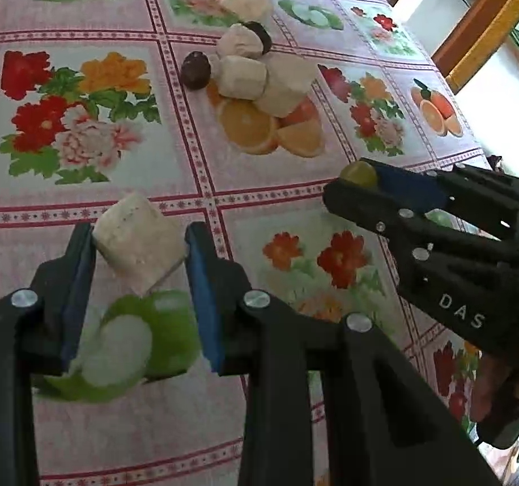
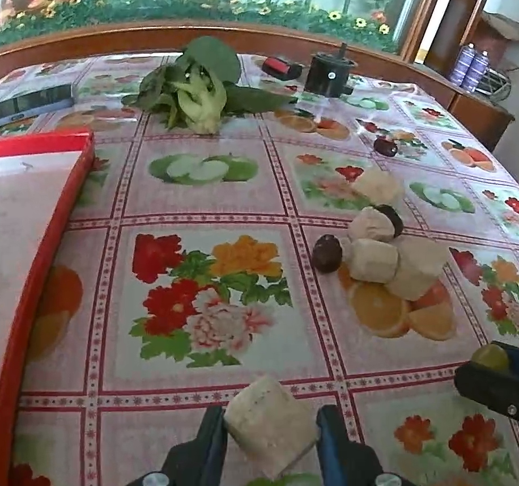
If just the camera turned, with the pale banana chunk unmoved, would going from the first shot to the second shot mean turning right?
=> no
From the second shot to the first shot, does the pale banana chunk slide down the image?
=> no
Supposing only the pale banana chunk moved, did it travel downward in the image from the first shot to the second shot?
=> yes
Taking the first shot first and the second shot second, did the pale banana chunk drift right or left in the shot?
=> right
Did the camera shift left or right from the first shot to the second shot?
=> left
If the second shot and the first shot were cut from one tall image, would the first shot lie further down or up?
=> down
